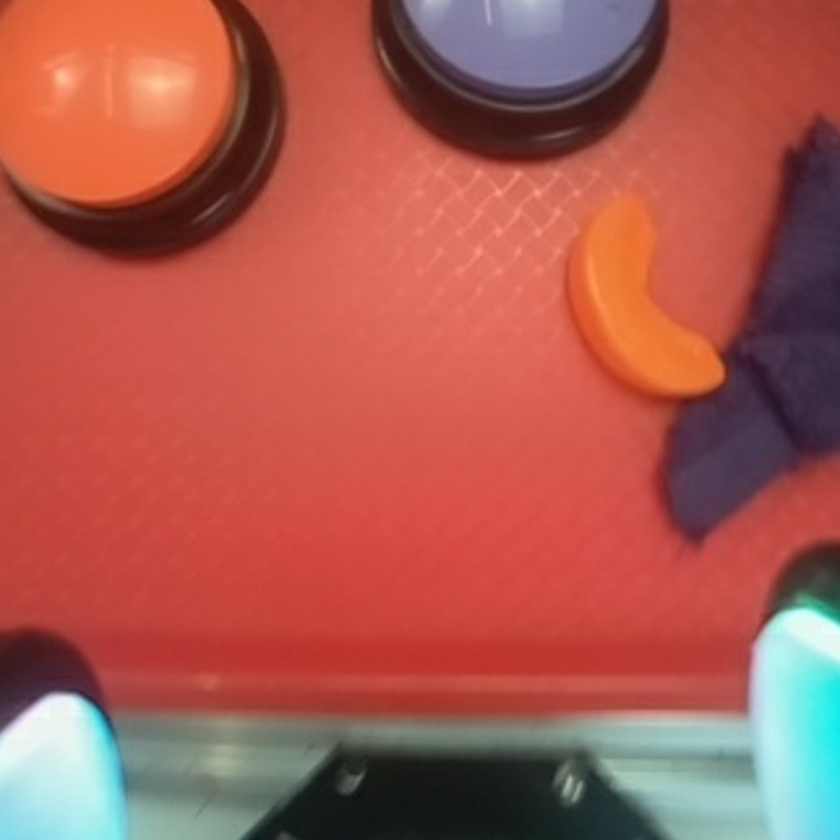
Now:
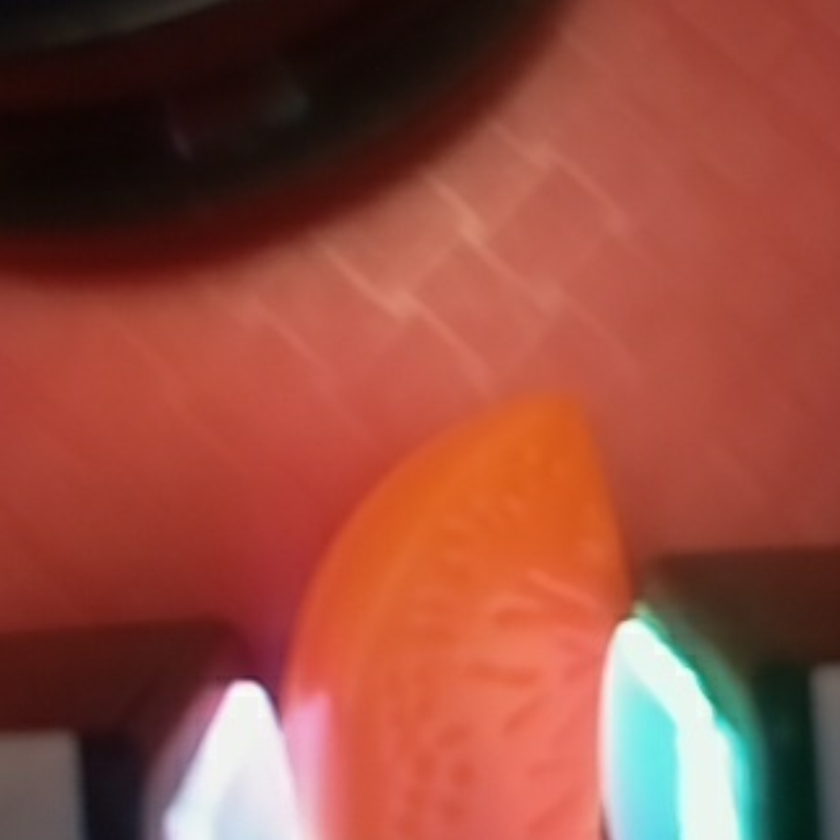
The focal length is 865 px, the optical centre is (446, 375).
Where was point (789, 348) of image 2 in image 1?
[699, 189]
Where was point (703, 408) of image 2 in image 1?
[675, 204]
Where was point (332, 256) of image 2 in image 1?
[578, 160]
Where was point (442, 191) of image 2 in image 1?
[607, 144]
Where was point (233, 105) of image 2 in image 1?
[567, 121]
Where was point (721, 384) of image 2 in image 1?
[680, 198]
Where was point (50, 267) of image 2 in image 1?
[506, 160]
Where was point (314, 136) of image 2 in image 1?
[581, 129]
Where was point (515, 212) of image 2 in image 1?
[626, 150]
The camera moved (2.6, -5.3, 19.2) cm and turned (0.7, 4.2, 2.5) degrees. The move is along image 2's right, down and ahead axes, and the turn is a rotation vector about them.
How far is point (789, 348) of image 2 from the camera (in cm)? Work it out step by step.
Match in image 1: (699, 189)
Lens distortion: small
Without the rotation = (699, 189) rotated by (-0.7, -4.2, -2.5) degrees = (623, 194)
Shift in x = 623 - 789 = -166 px
Pixels from centre = 623 - 446 = 177 px
Depth = (focal length · move right - pixels from centre · move ahead) / shift = (865 · 2.6 - 177 · 19.2) / (-166) = (2249 - 3398.4) / (-166) = -1149.4 / (-166) = 6.9 cm
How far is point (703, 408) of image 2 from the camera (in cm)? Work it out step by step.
Match in image 1: (675, 204)
Lens distortion: small
Without the rotation = (675, 204) rotated by (-0.7, -4.2, -2.5) degrees = (601, 209)
Shift in y = 209 - 408 = -199 px
Pixels from centre = 209 - 375 = -166 px
Depth = (focal length · move down - pixels from centre · move ahead) / shift = (865 · (-5.3) - (-166) · 19.2) / (-199) = (-4584.5 - (-3187.2)) / (-199) = -1397.3 / (-199) = 7.0 cm
